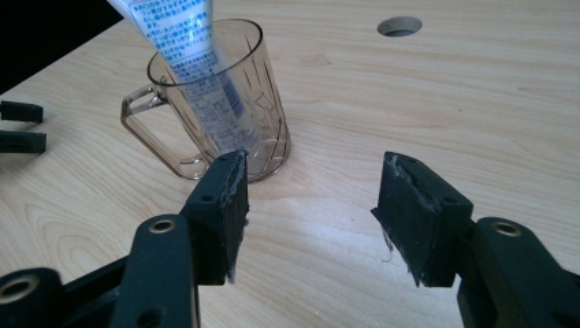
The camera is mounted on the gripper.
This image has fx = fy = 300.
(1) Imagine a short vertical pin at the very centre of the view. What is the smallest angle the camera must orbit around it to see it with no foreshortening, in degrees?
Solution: 47°
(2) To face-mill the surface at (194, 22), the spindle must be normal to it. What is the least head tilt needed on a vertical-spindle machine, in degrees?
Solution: 67°
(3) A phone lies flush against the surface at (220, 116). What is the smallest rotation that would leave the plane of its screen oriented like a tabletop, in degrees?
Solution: 87°
